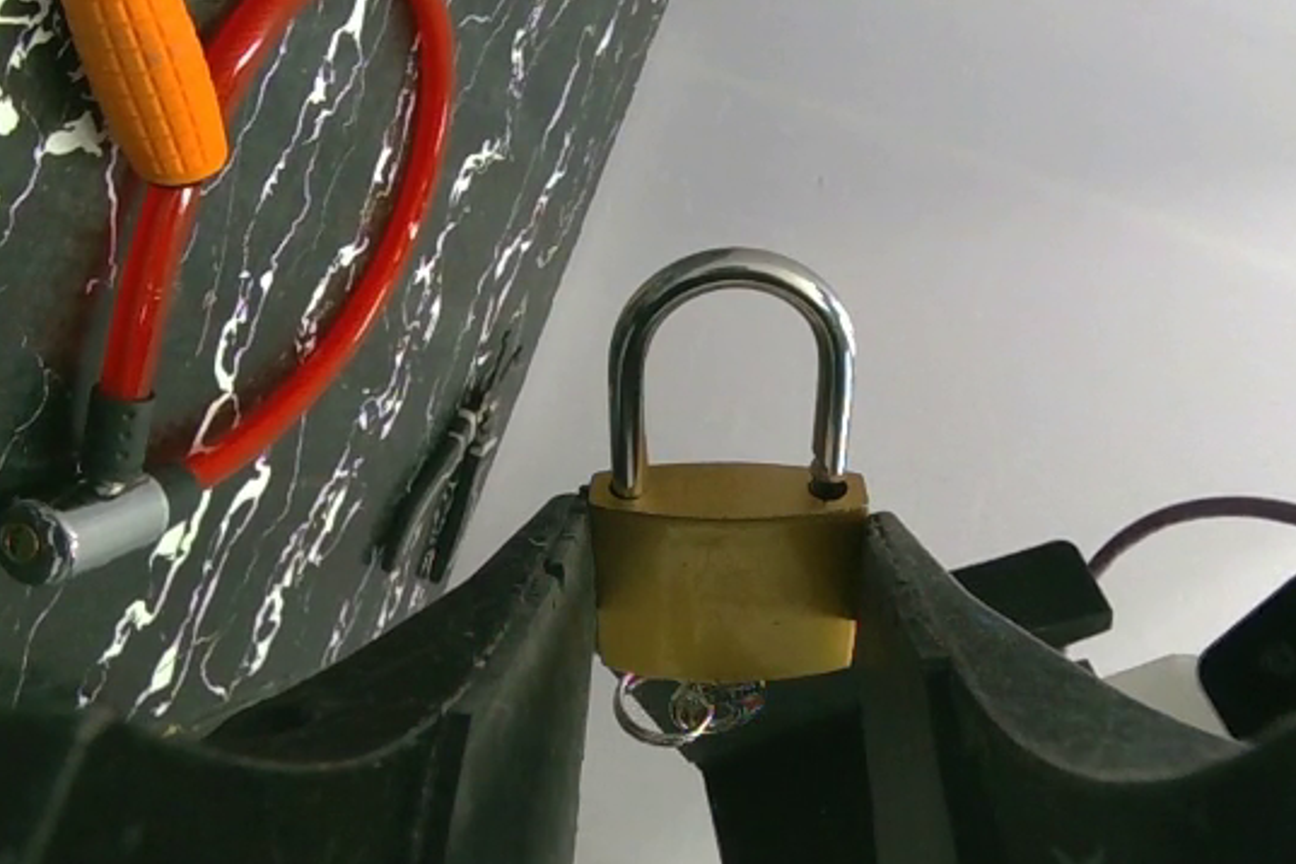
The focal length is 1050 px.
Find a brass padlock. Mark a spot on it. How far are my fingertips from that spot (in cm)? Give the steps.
Where the fingertips would meet: at (724, 530), depth ≈ 14.9 cm
Brass padlock: at (720, 539), depth ≈ 13.8 cm
Forward = object depth - fingertip depth = 13.8 - 14.9 = -1.1 cm
Right of the fingertips ≈ 0.0 cm
Down from the fingertips ≈ 0.0 cm
Total distance = sqrt(forward^2 + right^2 + down^2) = sqrt((-1.1)^2 + 0.0^2 + 0.0^2) = 1.1 cm
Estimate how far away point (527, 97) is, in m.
0.562
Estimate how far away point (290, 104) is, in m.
0.345
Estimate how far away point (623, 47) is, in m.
0.702
